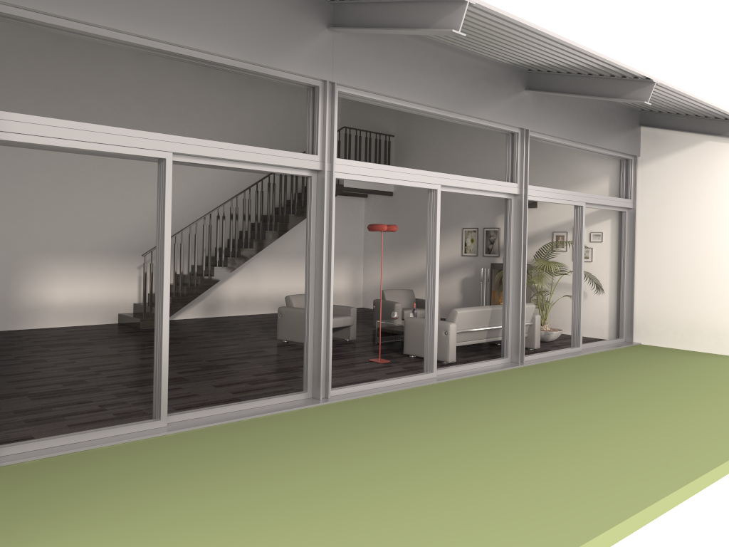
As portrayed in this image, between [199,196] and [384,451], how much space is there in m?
8.98

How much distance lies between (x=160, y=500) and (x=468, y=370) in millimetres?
4681

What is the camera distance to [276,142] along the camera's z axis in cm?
1490

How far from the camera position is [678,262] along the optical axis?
989cm

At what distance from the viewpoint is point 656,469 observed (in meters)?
4.36

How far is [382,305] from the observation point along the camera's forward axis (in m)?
11.2

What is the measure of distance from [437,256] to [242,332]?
4.67 m

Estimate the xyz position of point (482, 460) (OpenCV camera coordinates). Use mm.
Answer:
(836, 1499, 4475)

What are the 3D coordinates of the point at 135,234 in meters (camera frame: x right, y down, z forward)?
(-4.24, -0.27, 11.69)

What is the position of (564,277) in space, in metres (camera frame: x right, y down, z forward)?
(3.60, 0.51, 11.37)

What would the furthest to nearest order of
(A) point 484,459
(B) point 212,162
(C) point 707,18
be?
(C) point 707,18, (B) point 212,162, (A) point 484,459

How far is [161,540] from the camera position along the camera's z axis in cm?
317

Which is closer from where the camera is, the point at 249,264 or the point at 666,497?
the point at 666,497

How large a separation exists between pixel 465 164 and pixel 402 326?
459 cm

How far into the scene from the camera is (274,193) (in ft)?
41.1

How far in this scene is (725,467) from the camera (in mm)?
4552

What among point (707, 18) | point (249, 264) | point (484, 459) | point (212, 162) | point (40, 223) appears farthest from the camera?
point (249, 264)

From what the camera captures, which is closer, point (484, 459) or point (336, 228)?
point (484, 459)

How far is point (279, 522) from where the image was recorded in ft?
11.2

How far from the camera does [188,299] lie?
1134cm

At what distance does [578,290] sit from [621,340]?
1.68m

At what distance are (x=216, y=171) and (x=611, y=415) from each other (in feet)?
30.4
